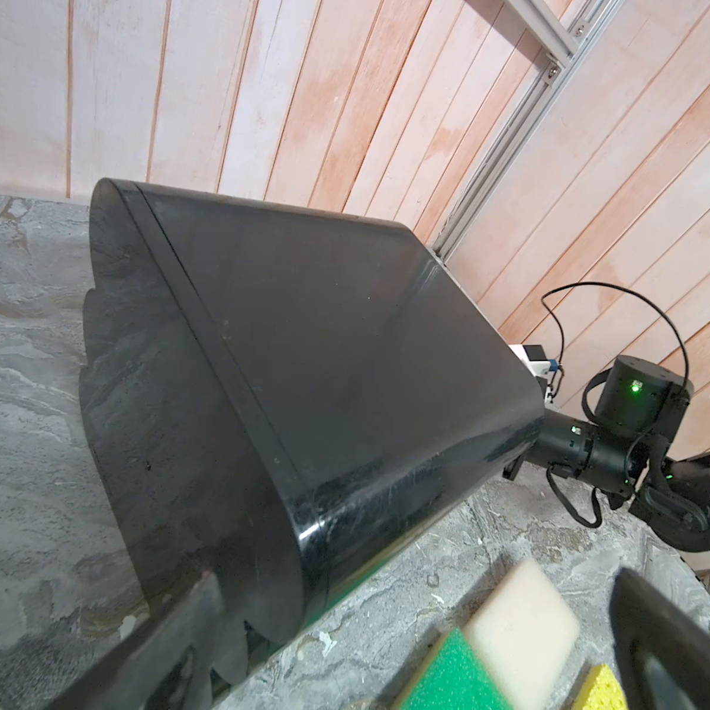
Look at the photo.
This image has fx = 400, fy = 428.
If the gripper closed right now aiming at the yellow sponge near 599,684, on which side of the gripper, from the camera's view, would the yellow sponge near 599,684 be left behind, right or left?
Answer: right
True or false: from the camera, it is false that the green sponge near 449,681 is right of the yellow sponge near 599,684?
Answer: true
